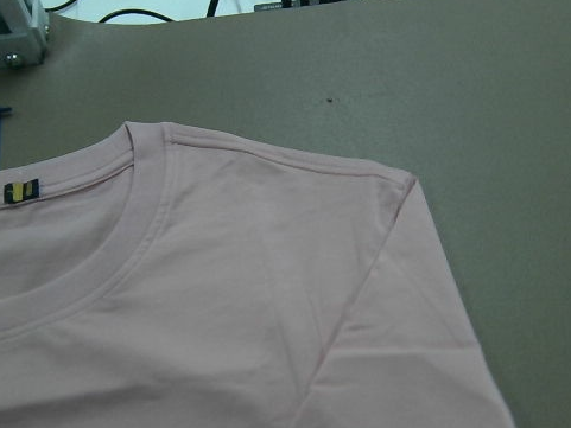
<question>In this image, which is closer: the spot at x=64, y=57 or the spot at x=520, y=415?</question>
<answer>spot at x=520, y=415</answer>
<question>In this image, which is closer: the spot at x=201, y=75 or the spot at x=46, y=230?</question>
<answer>spot at x=46, y=230</answer>
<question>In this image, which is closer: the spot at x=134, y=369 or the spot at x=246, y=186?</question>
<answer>spot at x=134, y=369</answer>
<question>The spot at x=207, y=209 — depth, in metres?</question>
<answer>0.275</answer>
